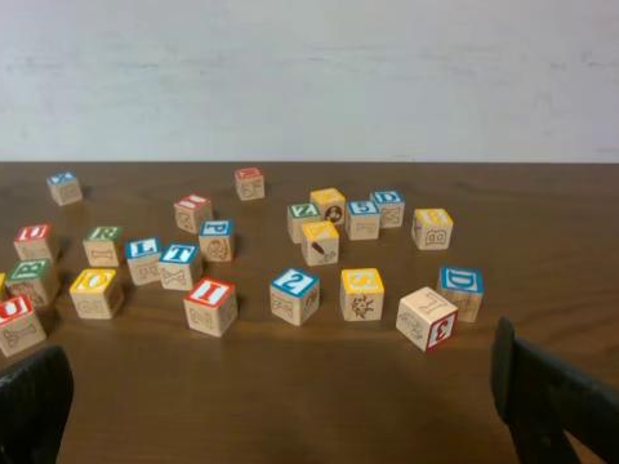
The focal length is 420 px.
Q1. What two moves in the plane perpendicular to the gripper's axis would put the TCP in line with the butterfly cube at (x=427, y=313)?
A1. Right by 104 mm and down by 105 mm

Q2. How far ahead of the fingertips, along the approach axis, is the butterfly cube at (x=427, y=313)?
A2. About 174 mm

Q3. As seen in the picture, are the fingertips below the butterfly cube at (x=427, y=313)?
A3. Yes

